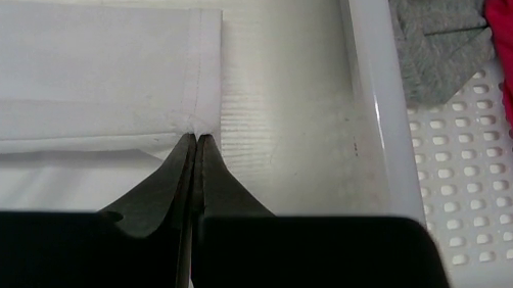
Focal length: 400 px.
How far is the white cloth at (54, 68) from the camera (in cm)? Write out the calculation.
Physical span: about 8.5 cm
Edge pixels: (54, 4), (54, 149)
Span in the image = 149 - 4 = 145 px
Distance from the camera = focal length * physical span / span in the image = 400 * 8.5 / 145 = 23.4 cm
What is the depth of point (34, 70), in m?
0.225
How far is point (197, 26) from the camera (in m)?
0.237
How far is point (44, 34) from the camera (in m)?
0.230
